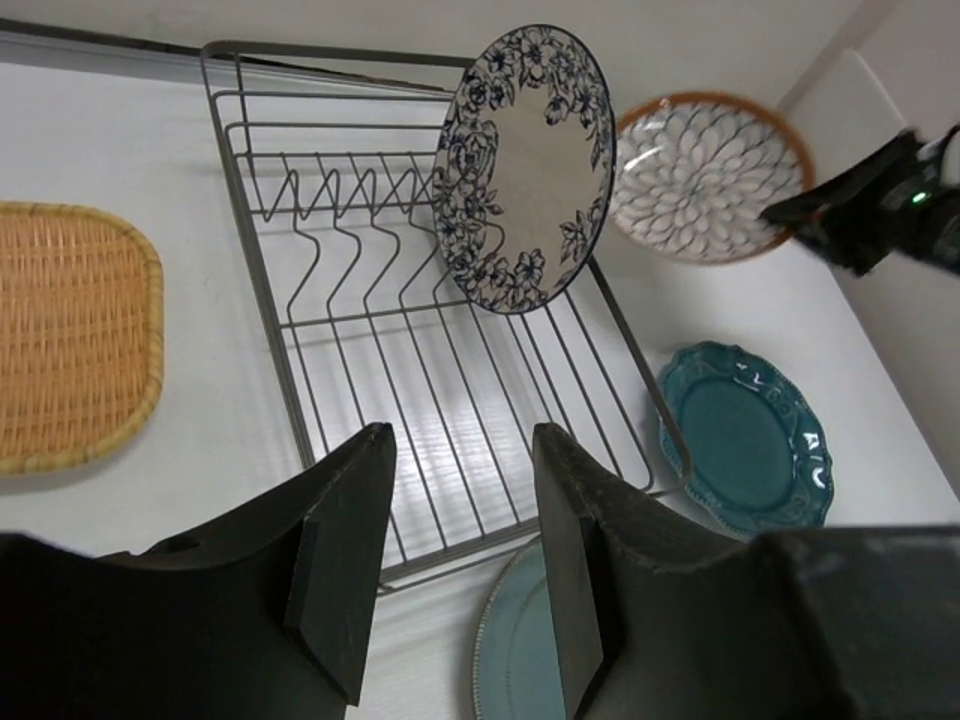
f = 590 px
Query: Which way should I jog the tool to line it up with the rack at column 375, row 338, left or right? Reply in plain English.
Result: From the hand's current position, the rack at column 375, row 338 is to the left.
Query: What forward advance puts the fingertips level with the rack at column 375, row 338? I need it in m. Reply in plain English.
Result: To be level with the rack at column 375, row 338, the gripper must still advance 0.239 m.
